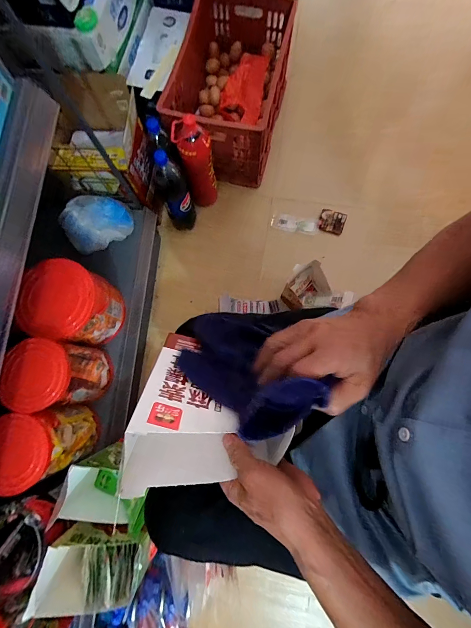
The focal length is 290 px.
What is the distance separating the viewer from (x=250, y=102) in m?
0.96

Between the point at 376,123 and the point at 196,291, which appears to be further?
the point at 376,123

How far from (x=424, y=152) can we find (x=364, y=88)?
35.8cm

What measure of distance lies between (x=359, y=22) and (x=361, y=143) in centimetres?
39.0

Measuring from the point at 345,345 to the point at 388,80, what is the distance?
140.8 cm

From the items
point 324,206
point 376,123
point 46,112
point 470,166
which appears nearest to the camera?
point 46,112

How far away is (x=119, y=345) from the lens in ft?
2.48

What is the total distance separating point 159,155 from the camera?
0.70 meters

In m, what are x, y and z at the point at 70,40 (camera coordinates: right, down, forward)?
(-0.387, -0.641, 0.682)

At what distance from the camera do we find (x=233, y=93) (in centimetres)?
94.8

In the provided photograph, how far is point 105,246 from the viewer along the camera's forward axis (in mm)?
758

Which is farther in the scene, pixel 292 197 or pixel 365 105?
pixel 365 105

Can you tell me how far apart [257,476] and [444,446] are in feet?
0.53

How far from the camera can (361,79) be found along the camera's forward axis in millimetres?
1155

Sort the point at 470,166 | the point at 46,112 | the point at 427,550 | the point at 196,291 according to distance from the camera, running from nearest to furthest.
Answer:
the point at 427,550
the point at 46,112
the point at 196,291
the point at 470,166

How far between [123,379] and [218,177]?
71.2cm

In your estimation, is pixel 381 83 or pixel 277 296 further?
pixel 381 83

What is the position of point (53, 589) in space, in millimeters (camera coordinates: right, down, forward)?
(-305, 460, 487)

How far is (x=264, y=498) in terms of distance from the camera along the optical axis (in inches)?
10.39

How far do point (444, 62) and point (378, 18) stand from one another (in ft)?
0.98

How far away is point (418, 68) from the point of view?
3.645 feet

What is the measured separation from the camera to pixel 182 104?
0.87 m

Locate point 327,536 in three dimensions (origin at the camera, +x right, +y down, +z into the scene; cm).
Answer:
(8.1, 19.7, 25.7)
